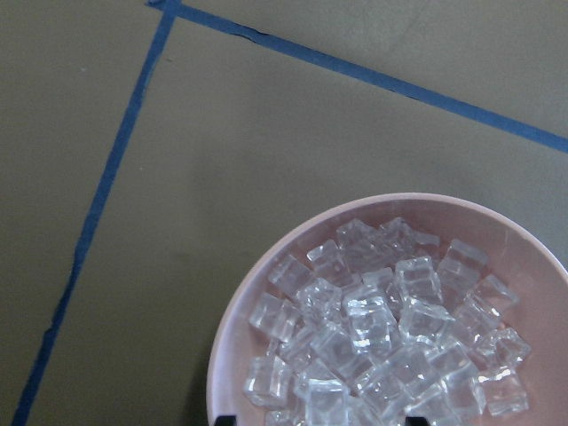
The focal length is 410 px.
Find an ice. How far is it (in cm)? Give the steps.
Position in the image: (506, 394)
Endpoints: (486, 396), (522, 385)
Span in the image = sqrt((522 - 486)^2 + (396 - 385)^2) = 38 px
Real span: about 2.4 cm
Distance from the camera = focal length * real span / span in the image = 410 * 2.4 / 38 = 25.9 cm
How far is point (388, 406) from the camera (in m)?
0.244
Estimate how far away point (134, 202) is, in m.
0.304
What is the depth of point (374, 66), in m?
0.306
